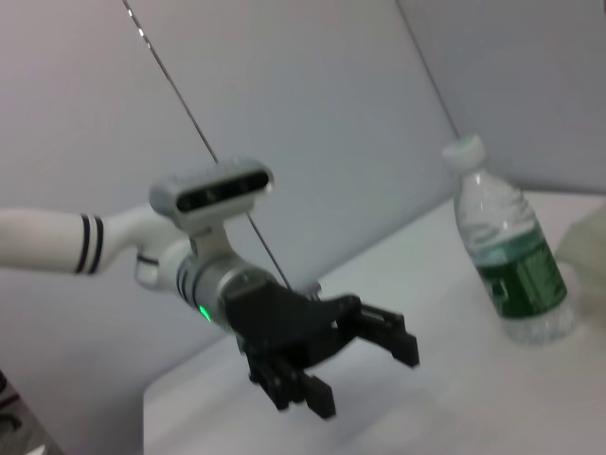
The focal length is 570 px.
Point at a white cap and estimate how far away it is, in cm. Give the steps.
Pixel: (464, 155)
Edges: (448, 163), (483, 146)
Apparent size = √((483 − 448)² + (163 − 146)²) = 39 px
Real size ≈ 2.9 cm
Distance from the camera = focal length × real size ÷ apparent size = 570 × 2.9 ÷ 39 = 42.4 cm
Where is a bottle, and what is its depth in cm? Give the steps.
Pixel: (499, 227)
Edges: (461, 140), (548, 342)
Apparent size = √((548 − 461)² + (342 − 140)²) = 220 px
Real size ≈ 18.2 cm
Distance from the camera = focal length × real size ÷ apparent size = 570 × 18.2 ÷ 220 = 47.2 cm
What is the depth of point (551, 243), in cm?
63.8
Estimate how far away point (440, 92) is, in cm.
90.1
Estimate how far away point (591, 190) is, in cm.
69.7
